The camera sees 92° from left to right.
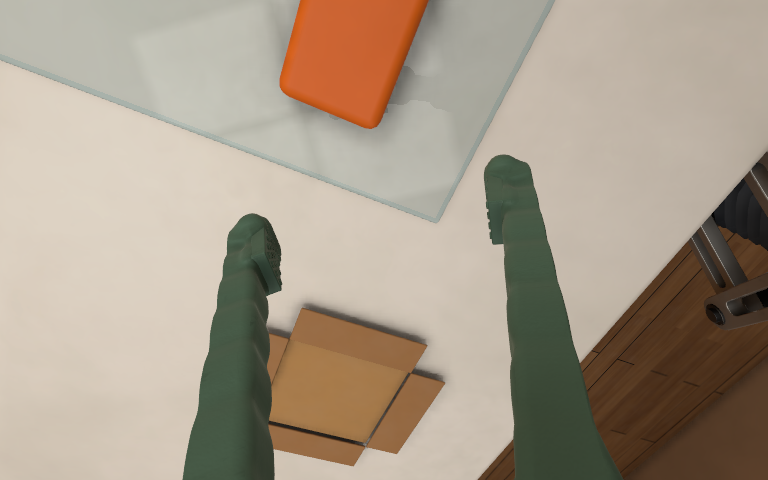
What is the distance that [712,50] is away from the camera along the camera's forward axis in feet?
1.063

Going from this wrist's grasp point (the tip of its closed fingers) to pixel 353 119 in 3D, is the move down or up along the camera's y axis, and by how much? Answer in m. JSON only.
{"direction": "up", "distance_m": 0.087}

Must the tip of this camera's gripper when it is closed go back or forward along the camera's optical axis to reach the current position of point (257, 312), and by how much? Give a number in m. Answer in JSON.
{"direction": "back", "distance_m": 0.061}

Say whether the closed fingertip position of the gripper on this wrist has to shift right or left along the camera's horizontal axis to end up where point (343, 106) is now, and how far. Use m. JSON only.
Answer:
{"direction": "left", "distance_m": 0.031}

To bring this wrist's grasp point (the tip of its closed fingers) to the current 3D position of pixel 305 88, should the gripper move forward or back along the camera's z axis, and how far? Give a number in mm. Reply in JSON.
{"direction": "forward", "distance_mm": 128}

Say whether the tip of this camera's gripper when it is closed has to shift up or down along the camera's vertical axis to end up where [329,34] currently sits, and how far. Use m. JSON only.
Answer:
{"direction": "up", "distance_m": 0.141}

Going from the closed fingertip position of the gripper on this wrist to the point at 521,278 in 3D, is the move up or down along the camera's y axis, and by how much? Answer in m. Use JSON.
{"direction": "down", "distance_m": 0.024}

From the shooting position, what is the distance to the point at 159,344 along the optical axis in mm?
459

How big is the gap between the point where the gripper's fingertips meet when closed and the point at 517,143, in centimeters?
23.8

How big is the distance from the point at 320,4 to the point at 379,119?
0.093 metres

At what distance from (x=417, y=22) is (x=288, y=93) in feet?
0.378

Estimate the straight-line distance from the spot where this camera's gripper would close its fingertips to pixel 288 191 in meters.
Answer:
0.222

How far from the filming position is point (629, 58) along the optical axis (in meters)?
0.325

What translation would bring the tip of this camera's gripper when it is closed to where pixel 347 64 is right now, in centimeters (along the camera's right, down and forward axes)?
(-2.6, -12.3, 12.1)

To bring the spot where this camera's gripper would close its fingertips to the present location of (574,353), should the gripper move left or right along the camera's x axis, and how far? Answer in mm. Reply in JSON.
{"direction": "right", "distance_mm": 38}

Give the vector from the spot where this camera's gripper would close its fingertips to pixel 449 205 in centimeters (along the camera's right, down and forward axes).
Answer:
(7.0, -2.1, 21.2)

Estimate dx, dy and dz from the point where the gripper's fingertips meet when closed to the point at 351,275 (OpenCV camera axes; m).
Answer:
(-0.034, 0.054, 0.248)

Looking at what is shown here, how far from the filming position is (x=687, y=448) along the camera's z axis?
171.6cm

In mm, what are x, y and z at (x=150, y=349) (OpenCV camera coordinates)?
(-289, 135, 463)
